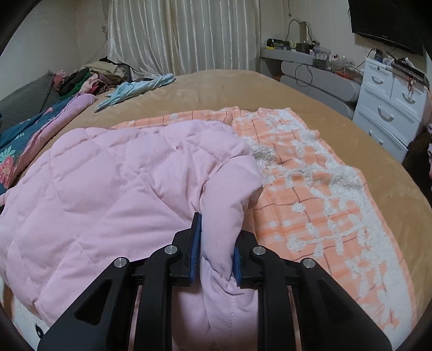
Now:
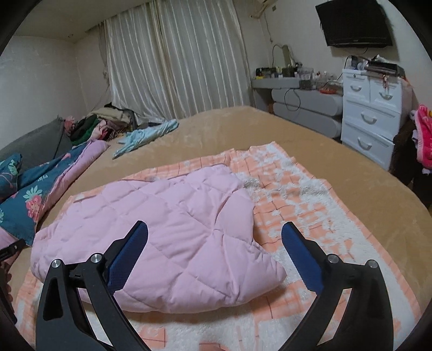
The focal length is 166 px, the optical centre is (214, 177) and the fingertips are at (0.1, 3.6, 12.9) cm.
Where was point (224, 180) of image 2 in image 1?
[223, 139]
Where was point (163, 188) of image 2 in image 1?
[125, 140]
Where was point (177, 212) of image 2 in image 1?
[134, 187]
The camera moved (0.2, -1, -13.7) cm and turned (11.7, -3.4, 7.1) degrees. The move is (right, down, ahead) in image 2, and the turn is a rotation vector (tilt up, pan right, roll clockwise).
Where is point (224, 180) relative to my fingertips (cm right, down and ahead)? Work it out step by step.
In image 1: (223, 139)
Lens distortion: small
Without the rotation = (223, 139) rotated by (-11.7, 3.4, -7.1) degrees = (230, 172)
Disparity in y = 172 - 180 = -8 px, too small to triangulate
Depth ≈ 31.0 cm
Right of the camera = (x - centre x) · depth / focal length = (224 - 214) · 31.0 / 166 = 1.9 cm
Down from the camera = (y - centre y) · depth / focal length = (180 - 177) · 31.0 / 166 = 0.6 cm
Offset = (right, down, depth) - fingertips = (1.9, 0.6, 31.0) - (0.1, 3.6, 12.9) = (1.8, -3.0, 18.1) cm
Between the fingers? no
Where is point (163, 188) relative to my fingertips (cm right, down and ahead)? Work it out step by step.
In image 1: (125, 140)
Lens distortion: too large to triangulate
Depth ≈ 31.4 cm
Right of the camera ≈ -10.0 cm
Down from the camera ≈ 2.3 cm
Offset = (right, down, depth) - fingertips = (-10.0, 2.3, 31.4) - (0.1, 3.6, 12.9) = (-10.1, -1.3, 18.5) cm
Between the fingers? no
